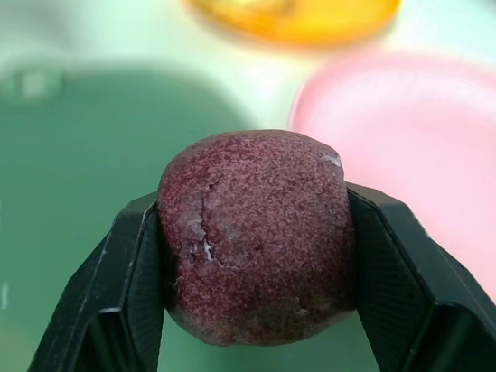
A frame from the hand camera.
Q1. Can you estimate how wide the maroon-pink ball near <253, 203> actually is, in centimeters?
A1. Roughly 4.1cm.

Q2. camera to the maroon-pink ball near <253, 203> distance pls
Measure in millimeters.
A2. It's roughly 75mm from the lens.

